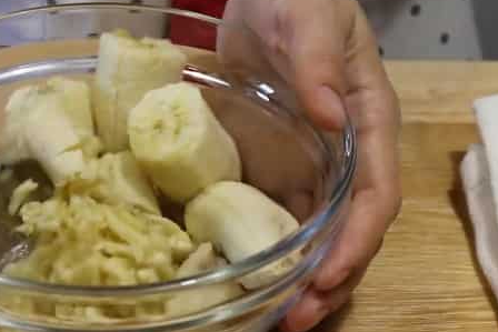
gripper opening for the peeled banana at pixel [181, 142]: 4 cm
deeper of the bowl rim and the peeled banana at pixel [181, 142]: the peeled banana
